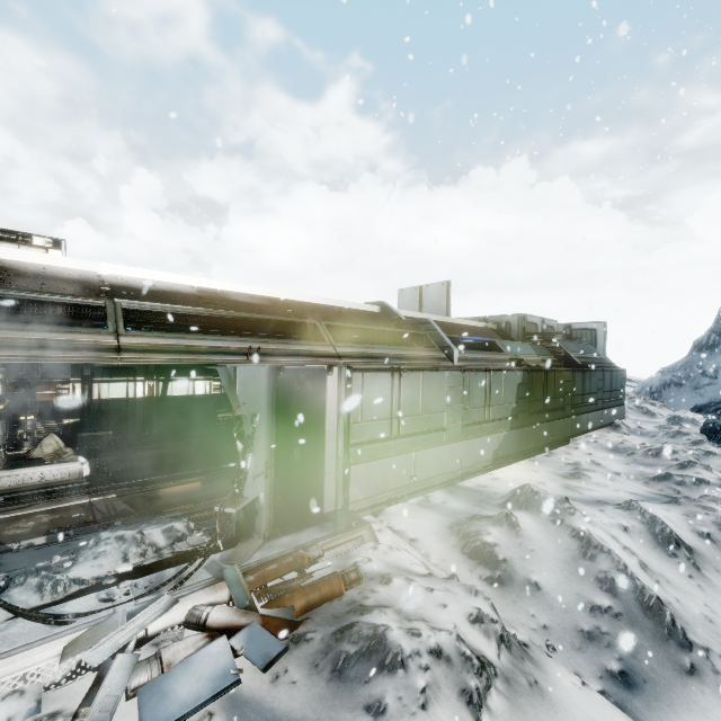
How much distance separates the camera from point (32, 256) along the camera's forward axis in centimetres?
615

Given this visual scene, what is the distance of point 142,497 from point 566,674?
27.6ft

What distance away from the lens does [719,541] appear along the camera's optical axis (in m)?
6.80

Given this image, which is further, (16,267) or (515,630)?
(16,267)

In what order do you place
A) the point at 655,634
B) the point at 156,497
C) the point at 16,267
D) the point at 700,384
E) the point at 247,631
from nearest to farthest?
1. the point at 247,631
2. the point at 655,634
3. the point at 16,267
4. the point at 156,497
5. the point at 700,384

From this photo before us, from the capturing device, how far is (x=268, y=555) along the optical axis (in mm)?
5137

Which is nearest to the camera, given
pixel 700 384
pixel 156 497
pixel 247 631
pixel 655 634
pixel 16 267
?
pixel 247 631

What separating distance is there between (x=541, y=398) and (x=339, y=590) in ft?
32.5

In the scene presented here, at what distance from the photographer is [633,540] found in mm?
6465

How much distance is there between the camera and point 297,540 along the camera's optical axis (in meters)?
5.60

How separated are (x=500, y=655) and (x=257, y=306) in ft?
23.4

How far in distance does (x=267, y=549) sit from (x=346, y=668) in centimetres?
225

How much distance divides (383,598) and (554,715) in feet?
6.34

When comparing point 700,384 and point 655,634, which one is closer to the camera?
point 655,634

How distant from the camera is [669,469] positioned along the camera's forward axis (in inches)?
433

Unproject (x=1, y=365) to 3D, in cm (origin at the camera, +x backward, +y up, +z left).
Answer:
(-864, -12, 860)

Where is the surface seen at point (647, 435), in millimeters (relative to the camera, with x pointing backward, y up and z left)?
(-16047, -3335, -12762)

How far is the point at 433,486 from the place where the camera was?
836 centimetres

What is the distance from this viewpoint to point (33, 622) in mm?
3768

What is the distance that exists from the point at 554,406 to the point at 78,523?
13.7 m

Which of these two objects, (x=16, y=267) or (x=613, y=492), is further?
(x=613, y=492)

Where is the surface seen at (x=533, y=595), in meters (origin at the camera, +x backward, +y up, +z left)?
(-5.28, -3.44, -2.53)

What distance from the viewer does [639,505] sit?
7449mm
